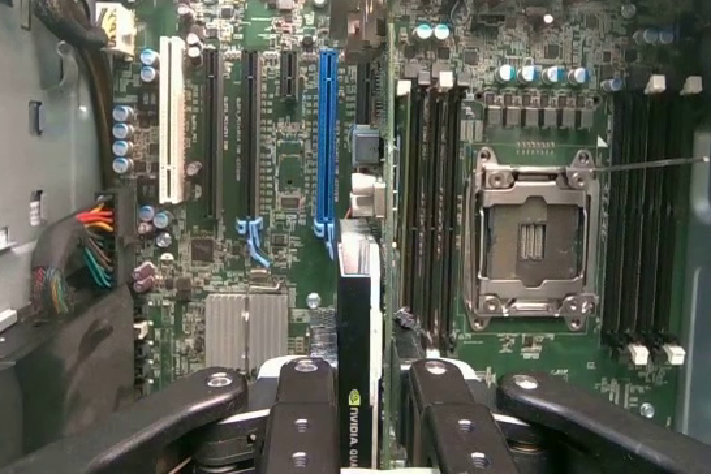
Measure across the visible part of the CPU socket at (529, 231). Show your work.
Real size ≈ 8.4 cm
Edge pixels: (528, 316), (530, 166)
Size in the image = √((530 - 528)² + (316 - 166)²) = 150 px
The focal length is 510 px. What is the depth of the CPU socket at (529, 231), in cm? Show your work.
Distance = focal length · real size / size in the image = 510 · 8.4 / 150 = 28.6 cm
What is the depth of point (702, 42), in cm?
27.9
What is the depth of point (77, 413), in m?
0.202
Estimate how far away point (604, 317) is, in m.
0.289
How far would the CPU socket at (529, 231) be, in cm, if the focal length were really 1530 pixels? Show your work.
Distance = focal length · real size / size in the image = 1530 · 8.4 / 150 = 85.7 cm
